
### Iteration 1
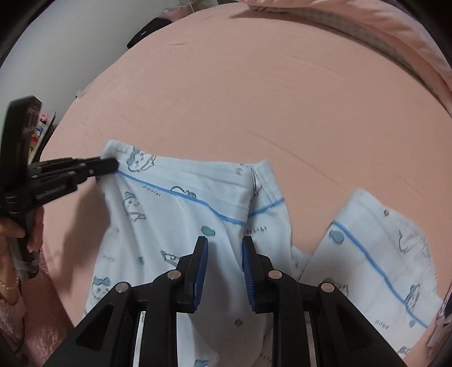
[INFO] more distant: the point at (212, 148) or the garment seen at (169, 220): the point at (212, 148)

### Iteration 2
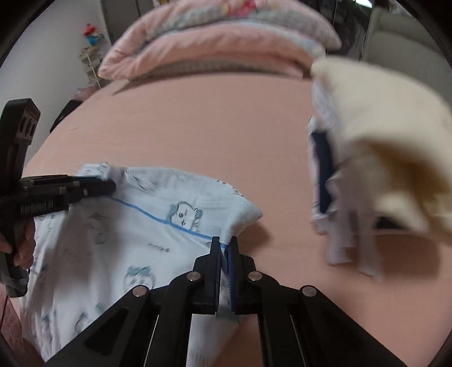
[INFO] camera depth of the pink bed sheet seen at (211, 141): 19.7 cm
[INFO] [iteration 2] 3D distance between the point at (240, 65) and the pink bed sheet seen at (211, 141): 44.4 cm
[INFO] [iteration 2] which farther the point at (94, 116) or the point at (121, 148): the point at (94, 116)
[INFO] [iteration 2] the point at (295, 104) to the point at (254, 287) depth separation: 17.1 cm
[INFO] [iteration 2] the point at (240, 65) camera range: 45.2 cm
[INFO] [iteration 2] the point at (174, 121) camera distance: 24.1 cm
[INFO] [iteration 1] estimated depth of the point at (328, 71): 20.1 cm
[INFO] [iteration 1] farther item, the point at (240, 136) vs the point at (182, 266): the point at (240, 136)
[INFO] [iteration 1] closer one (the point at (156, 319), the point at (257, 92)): the point at (156, 319)
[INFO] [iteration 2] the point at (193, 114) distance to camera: 24.5 cm
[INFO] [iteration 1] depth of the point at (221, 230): 12.1 cm
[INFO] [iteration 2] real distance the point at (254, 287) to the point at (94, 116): 59.5 cm
